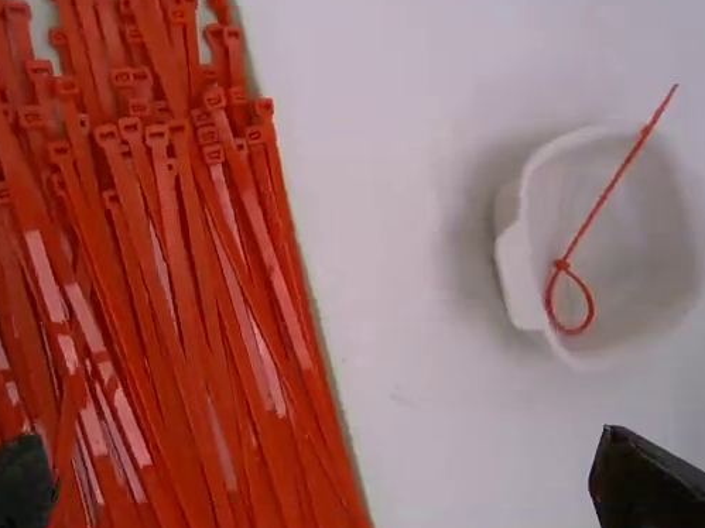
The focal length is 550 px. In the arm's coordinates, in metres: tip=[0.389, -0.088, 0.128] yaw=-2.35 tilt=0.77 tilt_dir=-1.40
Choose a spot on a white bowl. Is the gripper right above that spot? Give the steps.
White bowl: at (520, 254)
Where the gripper would land: (143, 391)
Offset right in the picture ≈ 0.193 m
Offset up in the picture ≈ 0.067 m
Picture right, in the arm's axes = (cos(yaw), sin(yaw)) = (cos(-2.35), sin(-2.35)) = (-0.703, -0.711)
Picture up, in the arm's axes = (-sin(yaw), cos(yaw)) = (0.711, -0.703)
Move = offset right · picture right + offset up · picture up = 0.193 · (-0.703, -0.711) + 0.067 · (0.711, -0.703) = (-0.088, -0.184) m
Target = tip + move = (0.389, -0.088) + (-0.088, -0.184) = (0.301, -0.272) m
Length of the move = √((-0.088)² + (-0.184)²) = 0.204 m
Lined up (within 0.02 m)? 0.204 ≥ 0.02, so no
